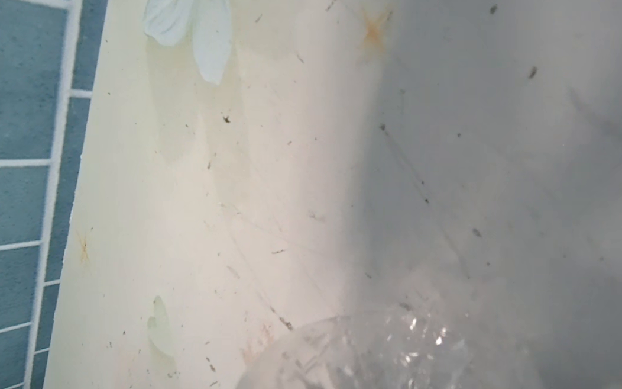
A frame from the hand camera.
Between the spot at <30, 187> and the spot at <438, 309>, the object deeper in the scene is the spot at <30, 187>.
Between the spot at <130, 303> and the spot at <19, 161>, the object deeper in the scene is the spot at <19, 161>.
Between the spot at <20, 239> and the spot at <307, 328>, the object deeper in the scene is the spot at <20, 239>.
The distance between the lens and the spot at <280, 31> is 152 millimeters.
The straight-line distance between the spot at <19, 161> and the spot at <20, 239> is 85 millimeters.
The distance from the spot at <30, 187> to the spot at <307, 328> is 322 millimeters.
